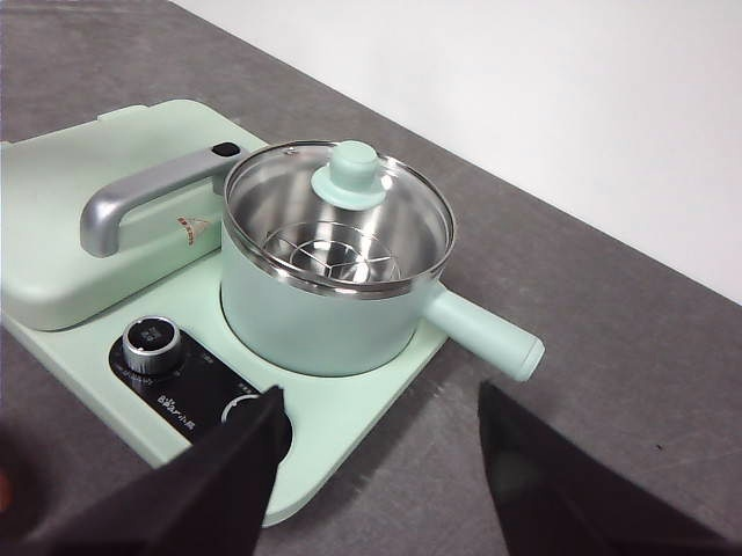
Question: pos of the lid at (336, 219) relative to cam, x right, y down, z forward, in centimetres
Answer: (-3.5, -4.5, 41.3)

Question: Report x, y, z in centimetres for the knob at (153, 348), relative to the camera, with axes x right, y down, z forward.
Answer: (-14.0, 4.4, 32.4)

